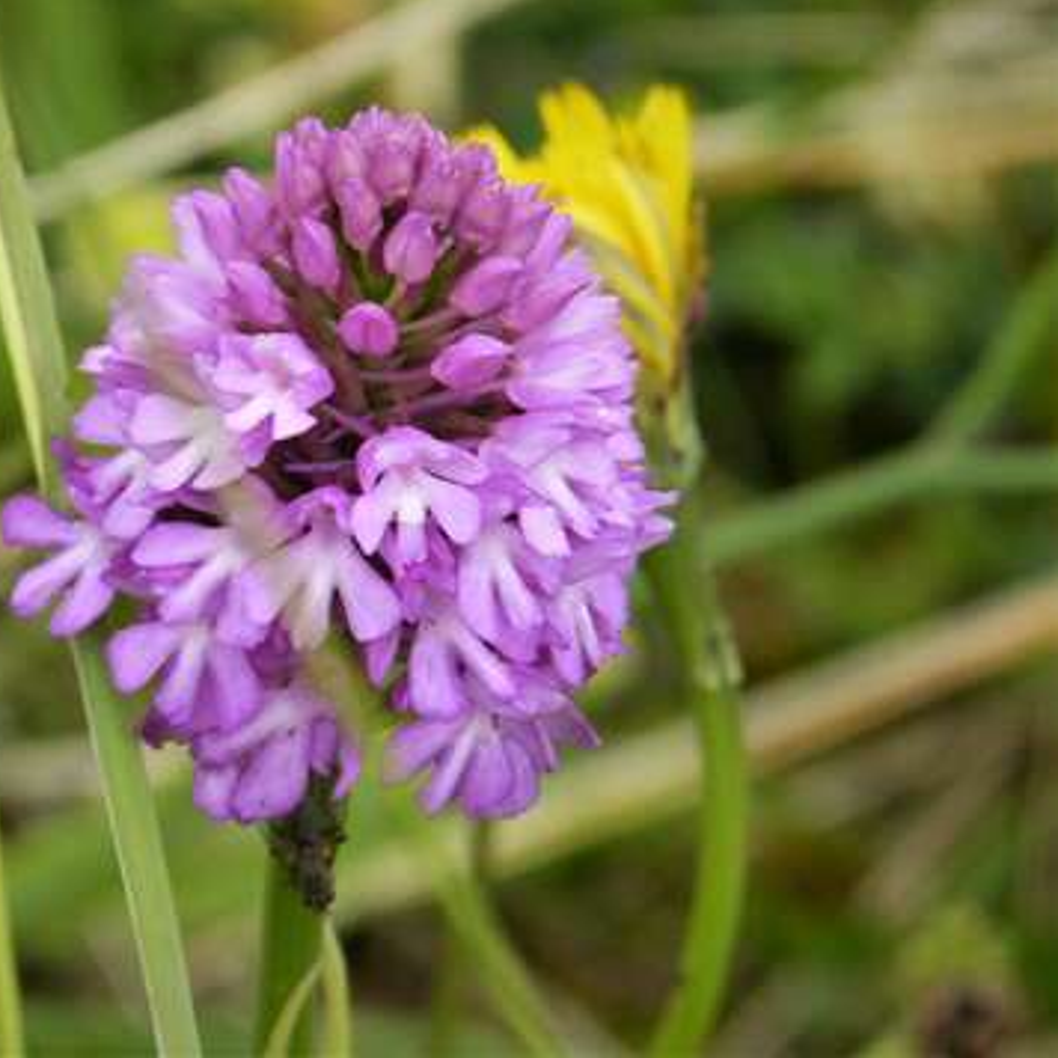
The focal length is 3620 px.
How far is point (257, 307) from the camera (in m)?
0.200
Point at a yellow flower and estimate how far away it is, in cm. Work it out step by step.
Pixel: (625, 203)
Opposite edges: (572, 84), (682, 367)
Apparent size = sqrt((682 - 572)**2 + (367 - 84)**2) = 304 px
True size ~ 2.0 cm
Distance = focal length * true size / apparent size = 3620 * 2.0 / 304 = 23.8 cm
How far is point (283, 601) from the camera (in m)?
0.195
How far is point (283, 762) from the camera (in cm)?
19.7
